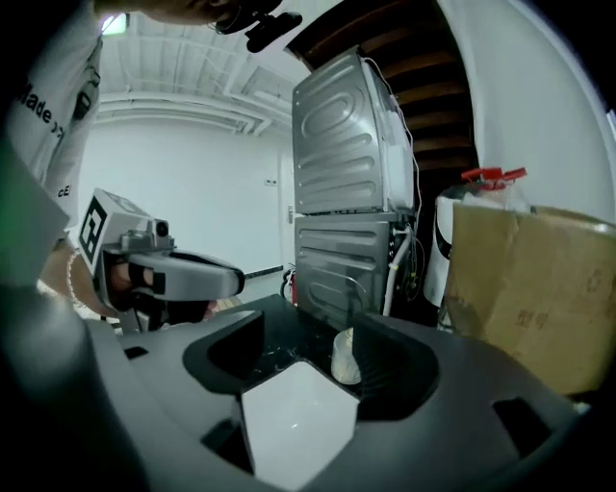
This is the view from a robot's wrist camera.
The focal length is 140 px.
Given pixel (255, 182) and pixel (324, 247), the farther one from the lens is pixel (255, 182).
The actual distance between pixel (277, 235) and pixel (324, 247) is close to 1.88 m.
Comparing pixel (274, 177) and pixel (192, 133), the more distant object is pixel (274, 177).
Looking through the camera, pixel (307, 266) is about 0.76 m away.
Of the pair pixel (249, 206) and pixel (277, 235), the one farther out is pixel (277, 235).
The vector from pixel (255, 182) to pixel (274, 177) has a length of 0.36 m.
